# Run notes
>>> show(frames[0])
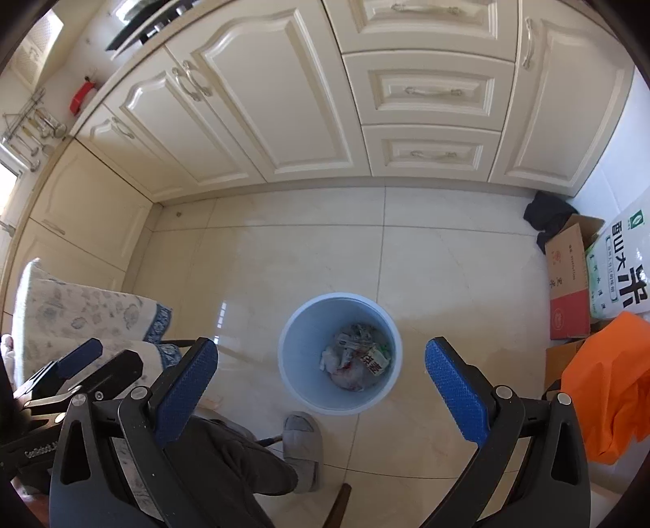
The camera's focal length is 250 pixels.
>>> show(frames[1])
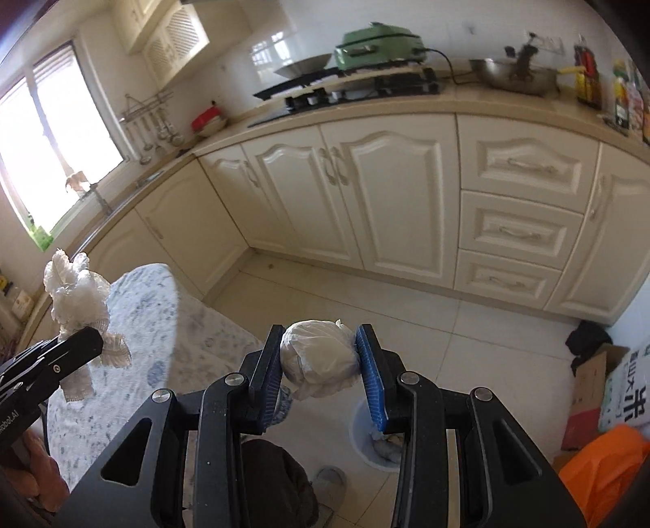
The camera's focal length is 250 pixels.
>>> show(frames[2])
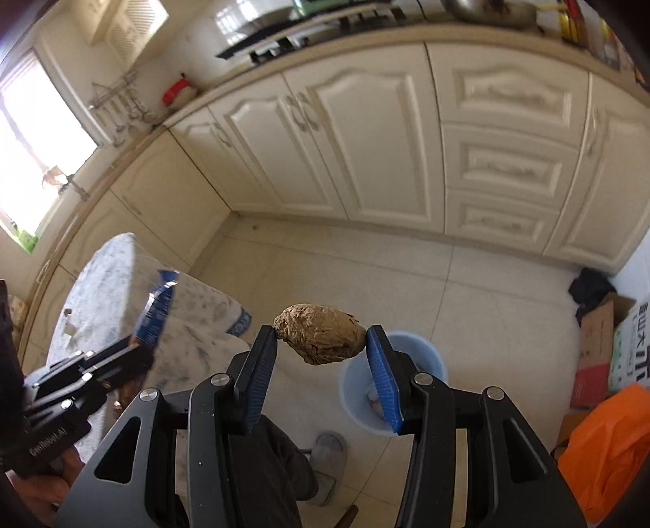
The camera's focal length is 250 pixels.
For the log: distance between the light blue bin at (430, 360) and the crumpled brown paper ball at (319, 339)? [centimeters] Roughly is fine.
55
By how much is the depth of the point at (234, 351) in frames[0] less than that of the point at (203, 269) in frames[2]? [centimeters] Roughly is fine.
58
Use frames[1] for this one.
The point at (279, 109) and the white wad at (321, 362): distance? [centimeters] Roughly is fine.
132
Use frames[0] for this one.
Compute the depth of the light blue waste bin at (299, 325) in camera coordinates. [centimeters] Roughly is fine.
53
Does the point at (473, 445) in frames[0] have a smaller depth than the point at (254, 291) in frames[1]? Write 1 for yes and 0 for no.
1
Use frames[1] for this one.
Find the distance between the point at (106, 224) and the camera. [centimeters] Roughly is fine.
82
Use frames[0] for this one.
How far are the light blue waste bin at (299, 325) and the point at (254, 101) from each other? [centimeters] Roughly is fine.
60
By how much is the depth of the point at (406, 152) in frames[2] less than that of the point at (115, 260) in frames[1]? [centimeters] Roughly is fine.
24
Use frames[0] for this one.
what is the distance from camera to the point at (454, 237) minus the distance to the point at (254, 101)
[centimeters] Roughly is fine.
16
